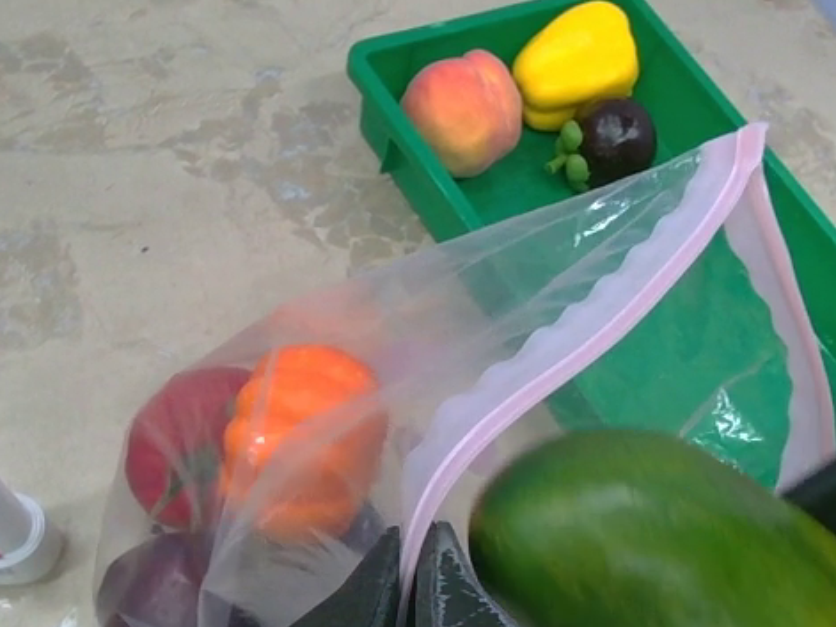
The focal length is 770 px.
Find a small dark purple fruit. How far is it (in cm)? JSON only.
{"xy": [616, 139], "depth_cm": 50.6}
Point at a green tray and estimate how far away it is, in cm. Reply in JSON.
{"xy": [480, 25], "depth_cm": 50.9}
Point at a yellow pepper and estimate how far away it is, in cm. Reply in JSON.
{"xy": [574, 59], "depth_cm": 52.1}
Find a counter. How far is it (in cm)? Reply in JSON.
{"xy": [52, 189], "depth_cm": 44.7}
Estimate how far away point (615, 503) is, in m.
0.130
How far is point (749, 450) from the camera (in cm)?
18.6
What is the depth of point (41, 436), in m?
0.389
